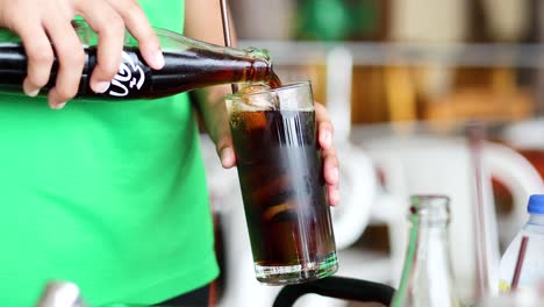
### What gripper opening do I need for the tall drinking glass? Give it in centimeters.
6.9 centimetres.

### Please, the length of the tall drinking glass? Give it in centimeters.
16.7 centimetres.

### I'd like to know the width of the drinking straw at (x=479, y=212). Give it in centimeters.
0.6 centimetres.

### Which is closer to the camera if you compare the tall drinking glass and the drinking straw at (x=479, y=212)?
The drinking straw.

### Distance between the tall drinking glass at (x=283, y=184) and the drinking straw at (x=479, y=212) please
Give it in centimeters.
31.9 centimetres.

